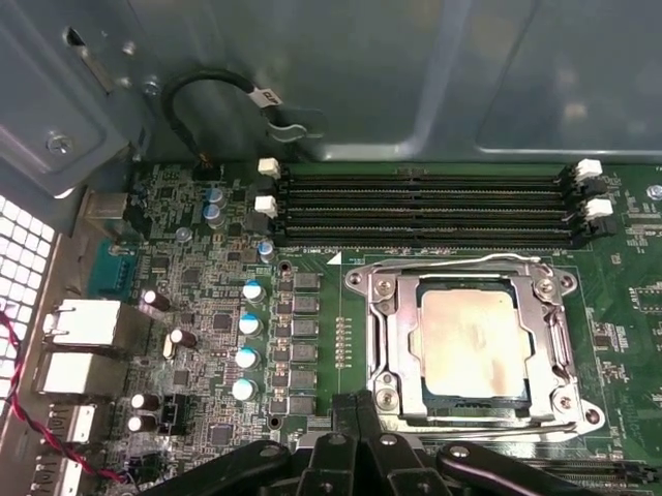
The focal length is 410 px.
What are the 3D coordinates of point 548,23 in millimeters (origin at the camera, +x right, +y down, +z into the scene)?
(73, -76, 135)

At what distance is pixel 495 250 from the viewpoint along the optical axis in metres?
0.19

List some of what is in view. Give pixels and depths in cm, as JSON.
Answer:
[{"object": "silver-framed cpu cover", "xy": [385, 340], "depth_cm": 17.0}, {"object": "tan square cpu", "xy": [474, 343], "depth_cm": 16.5}]

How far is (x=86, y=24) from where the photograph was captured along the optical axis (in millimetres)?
129

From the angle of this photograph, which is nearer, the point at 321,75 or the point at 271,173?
the point at 321,75

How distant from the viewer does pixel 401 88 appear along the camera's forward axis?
16.6cm

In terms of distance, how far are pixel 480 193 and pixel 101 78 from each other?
0.538 ft

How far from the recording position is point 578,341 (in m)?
0.17

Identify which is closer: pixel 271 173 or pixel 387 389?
pixel 387 389

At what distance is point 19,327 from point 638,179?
274 mm

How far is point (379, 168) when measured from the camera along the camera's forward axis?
20.4 centimetres

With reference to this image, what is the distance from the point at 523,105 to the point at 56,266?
19.8 cm

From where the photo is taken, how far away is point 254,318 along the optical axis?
0.561 feet

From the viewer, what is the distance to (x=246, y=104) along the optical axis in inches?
6.88

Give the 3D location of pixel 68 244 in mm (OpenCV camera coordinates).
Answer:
(-103, -3, 162)

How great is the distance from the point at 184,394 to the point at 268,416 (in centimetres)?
3.6

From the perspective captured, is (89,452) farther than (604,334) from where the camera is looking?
No

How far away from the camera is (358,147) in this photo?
204 mm
